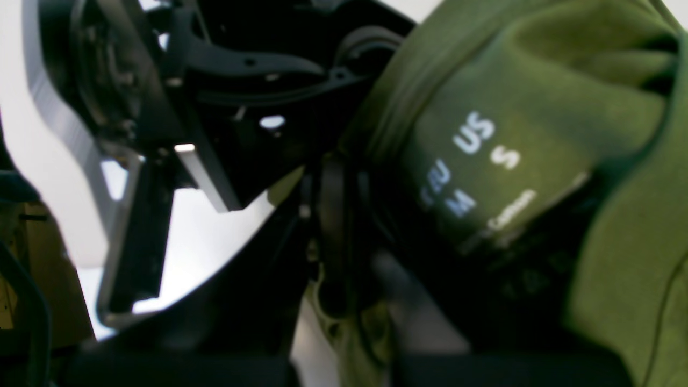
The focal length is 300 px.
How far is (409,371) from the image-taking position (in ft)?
0.122

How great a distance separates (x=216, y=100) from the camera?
0.275ft

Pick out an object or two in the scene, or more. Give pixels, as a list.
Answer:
- shirt (565,70)
- white printed label (476,162)

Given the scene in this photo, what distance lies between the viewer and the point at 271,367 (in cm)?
3.8
